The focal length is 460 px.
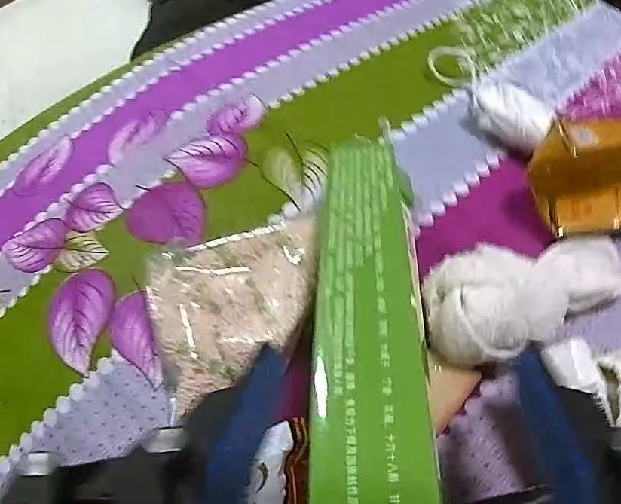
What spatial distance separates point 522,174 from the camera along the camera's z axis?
0.22m

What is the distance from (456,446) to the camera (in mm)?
151

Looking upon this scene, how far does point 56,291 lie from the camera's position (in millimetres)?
210

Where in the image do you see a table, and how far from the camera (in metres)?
[22,380], 0.186 metres

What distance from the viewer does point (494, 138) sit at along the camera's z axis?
23.4 centimetres

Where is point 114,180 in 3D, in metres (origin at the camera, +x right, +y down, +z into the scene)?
(-0.115, -0.039, 0.248)

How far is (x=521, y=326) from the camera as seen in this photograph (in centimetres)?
14.2

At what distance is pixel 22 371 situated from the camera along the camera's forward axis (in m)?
0.19

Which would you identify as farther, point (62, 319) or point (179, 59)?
point (179, 59)

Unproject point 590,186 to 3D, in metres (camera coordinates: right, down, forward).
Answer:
(0.124, -0.029, 0.177)

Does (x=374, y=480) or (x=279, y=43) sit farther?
(x=279, y=43)

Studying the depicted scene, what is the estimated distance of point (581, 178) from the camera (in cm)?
17.5

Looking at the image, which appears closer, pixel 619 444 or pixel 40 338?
pixel 619 444

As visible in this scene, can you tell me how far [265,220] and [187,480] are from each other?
15.5 cm

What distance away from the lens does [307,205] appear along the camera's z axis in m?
0.22

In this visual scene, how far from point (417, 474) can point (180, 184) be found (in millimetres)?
194

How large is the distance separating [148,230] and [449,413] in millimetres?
164

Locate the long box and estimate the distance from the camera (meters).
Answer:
[371, 357], 0.109 meters

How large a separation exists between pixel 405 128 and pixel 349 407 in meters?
0.18
